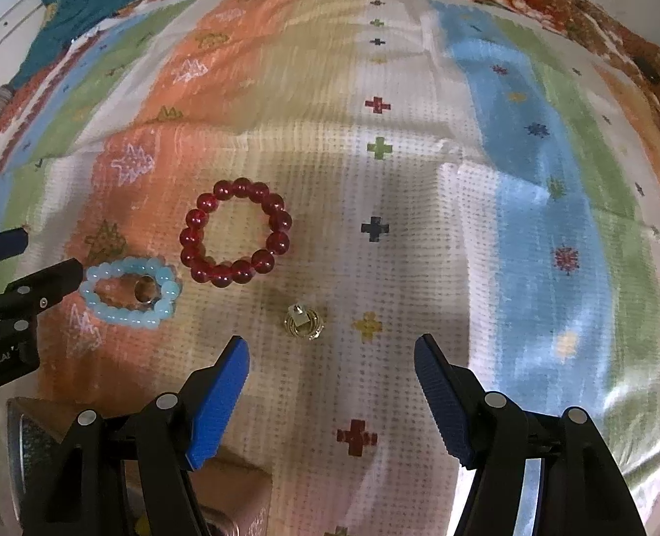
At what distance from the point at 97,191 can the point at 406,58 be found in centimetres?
30.3

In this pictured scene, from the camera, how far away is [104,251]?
172 mm

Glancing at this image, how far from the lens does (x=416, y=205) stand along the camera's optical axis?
6.82 inches

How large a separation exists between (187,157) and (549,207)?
270 millimetres

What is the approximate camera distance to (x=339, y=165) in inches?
7.32

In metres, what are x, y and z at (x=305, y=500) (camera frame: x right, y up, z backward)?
(-0.013, -0.120, -0.121)

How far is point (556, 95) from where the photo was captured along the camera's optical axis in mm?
235

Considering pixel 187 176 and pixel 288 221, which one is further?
pixel 187 176

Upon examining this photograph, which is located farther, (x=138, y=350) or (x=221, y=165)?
(x=221, y=165)

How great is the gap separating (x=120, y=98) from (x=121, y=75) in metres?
0.062

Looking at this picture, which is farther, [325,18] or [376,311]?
[325,18]

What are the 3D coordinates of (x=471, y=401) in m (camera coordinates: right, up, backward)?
(0.041, -0.039, -0.075)

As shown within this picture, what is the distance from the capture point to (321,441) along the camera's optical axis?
0.134 metres

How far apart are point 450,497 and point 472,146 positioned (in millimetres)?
222

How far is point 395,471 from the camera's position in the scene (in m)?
0.122

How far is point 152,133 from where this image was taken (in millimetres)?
196

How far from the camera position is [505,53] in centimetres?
25.5

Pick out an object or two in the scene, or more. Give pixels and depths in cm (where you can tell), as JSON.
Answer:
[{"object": "red bead bracelet", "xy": [235, 231]}, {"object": "box-like container", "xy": [235, 501], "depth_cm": 11.3}, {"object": "light blue bead bracelet", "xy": [129, 297]}]
